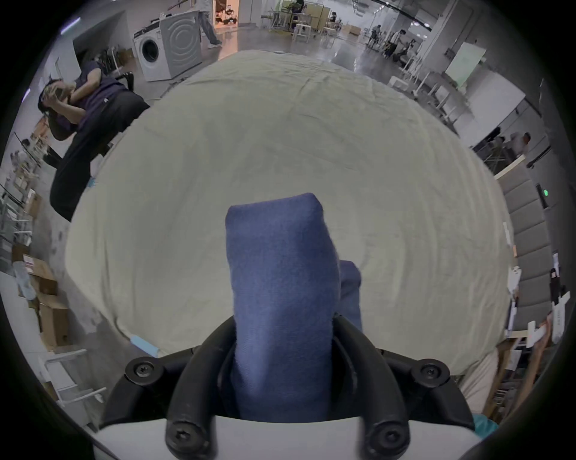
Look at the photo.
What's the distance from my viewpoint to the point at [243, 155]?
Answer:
About 29.9 centimetres from the camera.
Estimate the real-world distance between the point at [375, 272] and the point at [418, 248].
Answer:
It comes to 13.2 centimetres.
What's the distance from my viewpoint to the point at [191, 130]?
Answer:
31.0 centimetres from the camera.
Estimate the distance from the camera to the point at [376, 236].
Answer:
28.0 centimetres, roughly.
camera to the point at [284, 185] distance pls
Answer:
Around 28.7 centimetres.
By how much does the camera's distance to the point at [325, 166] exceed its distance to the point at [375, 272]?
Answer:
My estimate is 5.5 centimetres.
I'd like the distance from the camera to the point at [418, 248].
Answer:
The camera is 28.5 centimetres from the point at [418, 248].
